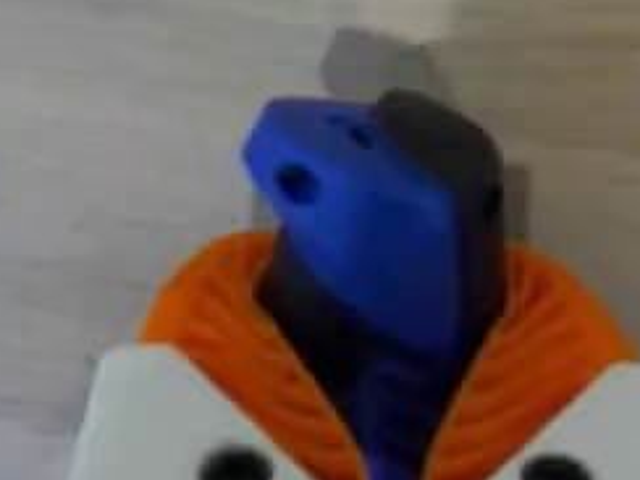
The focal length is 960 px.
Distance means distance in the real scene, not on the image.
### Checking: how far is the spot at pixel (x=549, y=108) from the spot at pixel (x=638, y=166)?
24mm.

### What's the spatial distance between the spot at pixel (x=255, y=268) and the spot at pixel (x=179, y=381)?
32mm.

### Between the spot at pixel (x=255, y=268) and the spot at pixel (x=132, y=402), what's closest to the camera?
The spot at pixel (x=132, y=402).

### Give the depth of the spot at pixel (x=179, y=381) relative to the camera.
157mm.

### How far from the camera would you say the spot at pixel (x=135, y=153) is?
215mm.

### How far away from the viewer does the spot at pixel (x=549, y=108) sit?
202mm.

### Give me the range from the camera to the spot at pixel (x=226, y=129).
211mm.

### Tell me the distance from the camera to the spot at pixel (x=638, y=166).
205mm.

